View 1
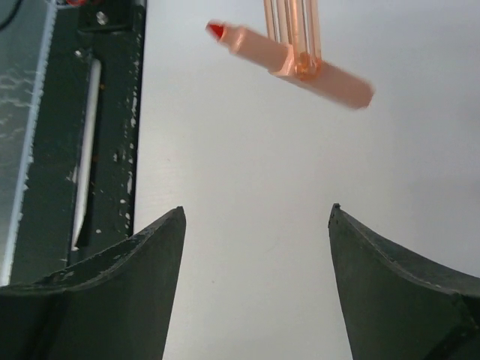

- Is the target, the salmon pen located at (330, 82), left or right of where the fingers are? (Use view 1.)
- right
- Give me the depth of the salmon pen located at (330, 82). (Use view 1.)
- 12.6 cm
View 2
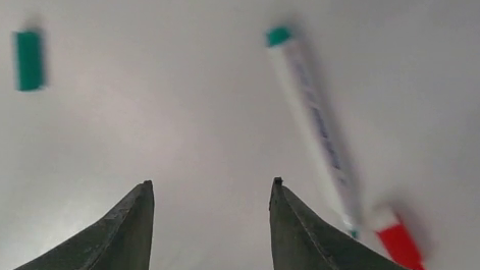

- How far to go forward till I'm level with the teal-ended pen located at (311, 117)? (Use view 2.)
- 5.9 cm
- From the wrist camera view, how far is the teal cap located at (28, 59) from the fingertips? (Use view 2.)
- 14.0 cm
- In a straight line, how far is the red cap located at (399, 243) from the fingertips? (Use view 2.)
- 11.6 cm
